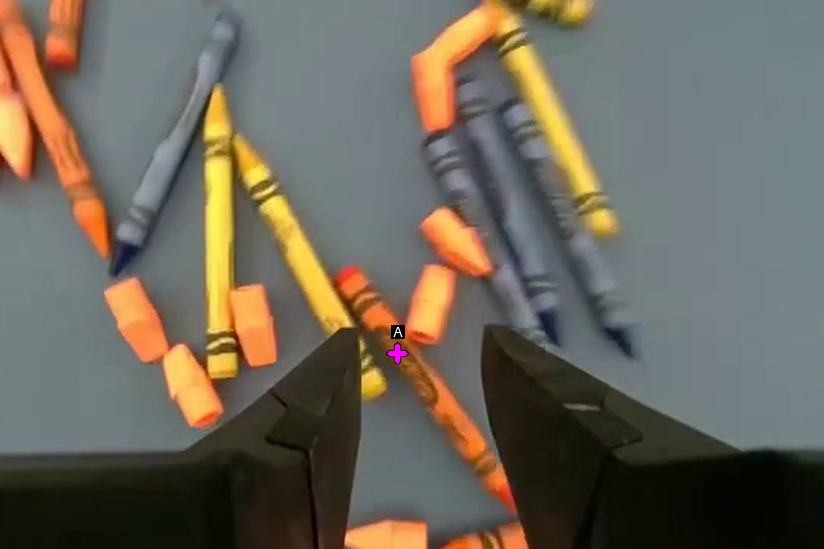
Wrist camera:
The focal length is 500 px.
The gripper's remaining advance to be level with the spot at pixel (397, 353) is 38 mm.
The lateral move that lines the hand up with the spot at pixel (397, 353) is 3 mm left.
